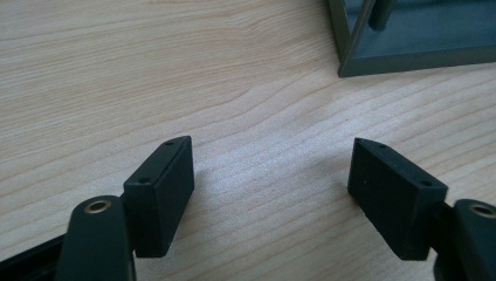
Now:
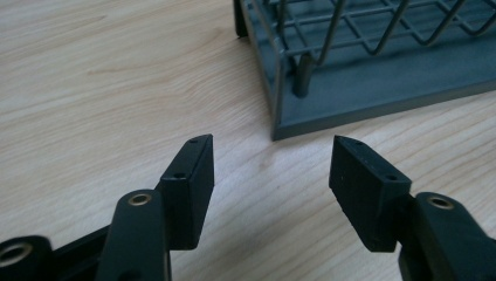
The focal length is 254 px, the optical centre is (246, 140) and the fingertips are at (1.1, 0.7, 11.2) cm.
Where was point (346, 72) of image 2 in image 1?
[429, 10]
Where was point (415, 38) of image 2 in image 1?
out of view
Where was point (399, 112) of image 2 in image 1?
[479, 64]
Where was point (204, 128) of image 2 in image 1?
[267, 59]
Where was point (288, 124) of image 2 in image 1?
[359, 61]
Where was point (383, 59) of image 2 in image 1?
[469, 1]
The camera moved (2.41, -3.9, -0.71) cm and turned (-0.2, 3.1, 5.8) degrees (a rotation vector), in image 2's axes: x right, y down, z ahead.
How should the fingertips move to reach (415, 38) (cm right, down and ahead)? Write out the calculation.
Match in image 1: out of view, so can't triangulate
Depth ≈ 16.5 cm
Right of the camera = (x - centre x) * depth / focal length = (415 - 246) * 16.5 / 254 = 11.0 cm
Down from the camera = (y - centre y) * depth / focal length = (38 - 140) * 16.5 / 254 = -6.6 cm
Offset = (right, down, depth) - fingertips = (11.0, -6.6, 16.5) - (1.1, 0.7, 11.2) = (9.9, -7.3, 5.3) cm
Between the fingers? no
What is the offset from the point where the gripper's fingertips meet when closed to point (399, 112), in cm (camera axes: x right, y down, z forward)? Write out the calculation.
Match in image 1: (479, 64)
Lens distortion: small
Corrected for the turn = (479, 64) rotated by (0.2, -3.1, -5.8) degrees = (447, 45)
Disparity in y = 45 - 112 = -67 px
Pixels from centre = 45 - 140 = -95 px
Depth = (focal length * move down - pixels from centre * move ahead) / disparity = (254 * (-3.9) - (-95) * (-0.71)) / (-67) = (-990.6 - 67.45) / (-67) = -1058.05 / (-67) = 15.8 cm
Right of the camera = (x - centre x) * depth / focal length = (399 - 246) * 15.8 / 254 = 9.5 cm
Down from the camera = (y - centre y) * depth / focal length = (112 - 140) * 15.8 / 254 = -1.7 cm
Offset = (right, down, depth) - fingertips = (9.5, -1.7, 15.8) - (1.1, 0.7, 11.2) = (8.4, -2.4, 4.6) cm
Between the fingers? no
